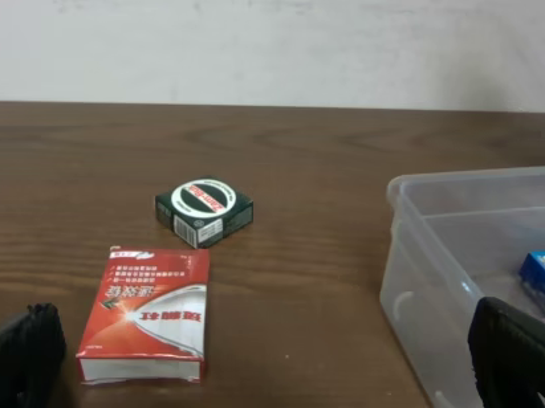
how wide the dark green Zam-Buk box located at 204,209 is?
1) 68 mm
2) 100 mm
1)
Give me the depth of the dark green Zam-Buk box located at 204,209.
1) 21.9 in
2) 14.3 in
2)
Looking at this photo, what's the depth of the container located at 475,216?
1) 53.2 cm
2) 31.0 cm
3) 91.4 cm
2)
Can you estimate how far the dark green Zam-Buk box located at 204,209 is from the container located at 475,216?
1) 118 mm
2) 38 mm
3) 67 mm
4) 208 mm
4)
